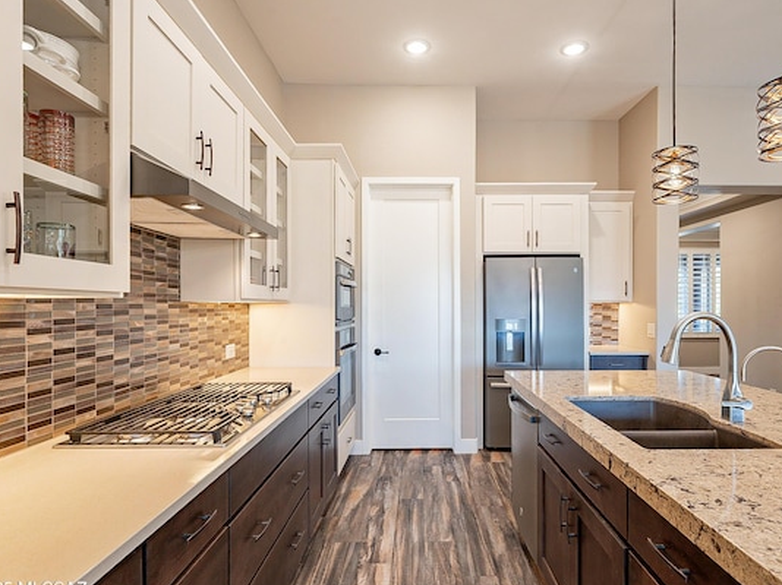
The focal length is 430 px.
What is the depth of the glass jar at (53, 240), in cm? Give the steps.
Edge pixels: (36, 239), (75, 239)
Actual span ≈ 9.3 cm
Apparent span = 75 - 36 = 39 px
Depth = focal length × actual span / apparent span = 430 × 9.3 / 39 = 102.5 cm
